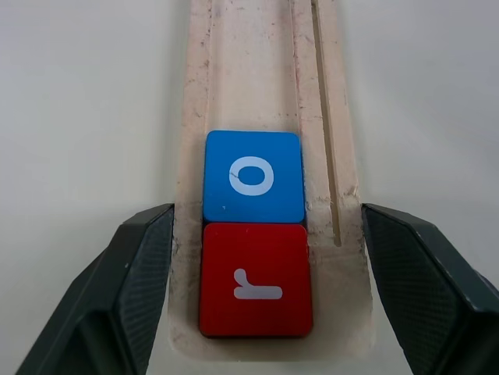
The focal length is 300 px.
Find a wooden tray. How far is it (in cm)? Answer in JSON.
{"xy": [266, 64], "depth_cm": 11.9}
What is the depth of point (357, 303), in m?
0.090
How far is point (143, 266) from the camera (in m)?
0.070
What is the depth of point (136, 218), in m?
0.082
